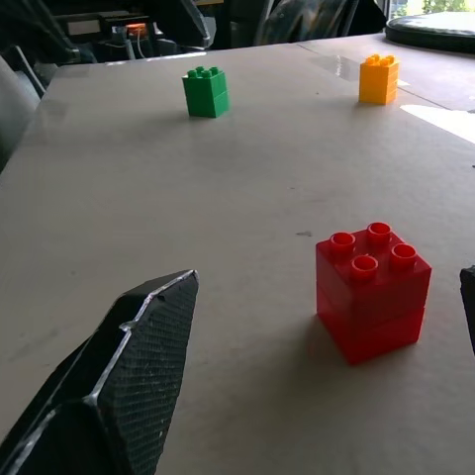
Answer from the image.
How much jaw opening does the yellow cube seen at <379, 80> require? A grasp on the yellow cube seen at <379, 80> requires a jaw opening of about 0.038 metres.
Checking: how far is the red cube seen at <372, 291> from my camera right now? Along the camera's viewing axis, the red cube seen at <372, 291> is 0.126 metres out.
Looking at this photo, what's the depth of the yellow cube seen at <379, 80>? From the viewpoint of this photo, the yellow cube seen at <379, 80> is 0.375 metres away.
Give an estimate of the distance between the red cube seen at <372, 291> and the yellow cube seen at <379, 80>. A straight line from the red cube seen at <372, 291> to the yellow cube seen at <379, 80> would be 0.306 metres long.
